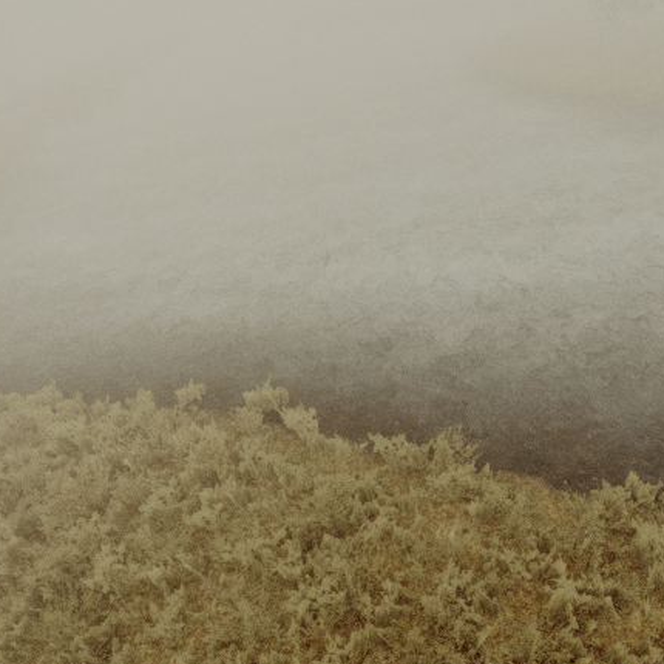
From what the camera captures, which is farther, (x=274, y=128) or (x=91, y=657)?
(x=274, y=128)

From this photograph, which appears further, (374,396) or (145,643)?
(374,396)

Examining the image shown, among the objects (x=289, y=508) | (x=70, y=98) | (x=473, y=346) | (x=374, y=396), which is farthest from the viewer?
(x=70, y=98)

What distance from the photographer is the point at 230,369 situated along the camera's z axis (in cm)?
833

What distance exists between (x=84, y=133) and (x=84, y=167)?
22.6 ft

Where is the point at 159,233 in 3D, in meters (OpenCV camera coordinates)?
(-4.57, -2.63, 13.85)

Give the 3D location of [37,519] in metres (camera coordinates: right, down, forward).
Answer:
(-3.56, 2.30, 6.34)

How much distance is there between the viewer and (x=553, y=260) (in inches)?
375

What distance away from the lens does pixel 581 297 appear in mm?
8372

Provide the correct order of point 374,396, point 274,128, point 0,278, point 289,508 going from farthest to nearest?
point 274,128, point 0,278, point 374,396, point 289,508

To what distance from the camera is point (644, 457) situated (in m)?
5.53

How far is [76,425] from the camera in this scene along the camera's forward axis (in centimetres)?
703

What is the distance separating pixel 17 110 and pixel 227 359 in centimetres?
2950

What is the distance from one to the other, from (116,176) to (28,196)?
2.92m

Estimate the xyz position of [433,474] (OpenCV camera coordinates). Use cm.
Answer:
(118, 165, 559)

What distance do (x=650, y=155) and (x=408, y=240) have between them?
769 cm

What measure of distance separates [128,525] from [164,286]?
632 cm

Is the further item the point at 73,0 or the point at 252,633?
the point at 73,0

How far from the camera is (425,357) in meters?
7.76

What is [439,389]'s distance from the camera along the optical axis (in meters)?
7.10
